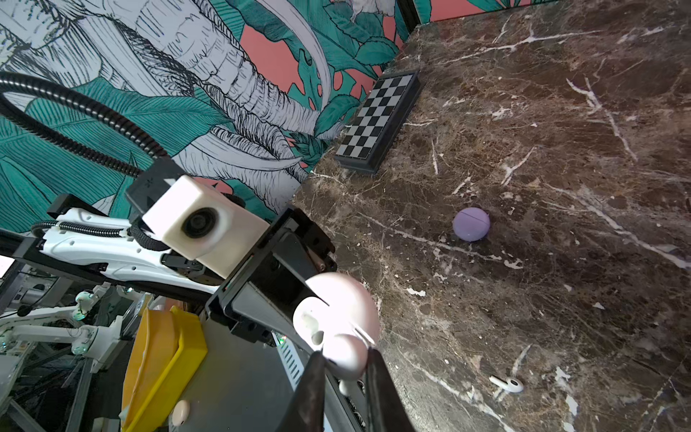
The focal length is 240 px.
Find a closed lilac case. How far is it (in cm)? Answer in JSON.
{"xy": [470, 224], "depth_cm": 36.0}
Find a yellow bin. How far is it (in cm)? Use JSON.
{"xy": [164, 359], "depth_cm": 57.2}
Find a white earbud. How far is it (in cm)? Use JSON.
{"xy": [346, 355], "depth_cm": 8.5}
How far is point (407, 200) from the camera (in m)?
0.469
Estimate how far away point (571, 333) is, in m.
0.265
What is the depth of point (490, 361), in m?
0.295
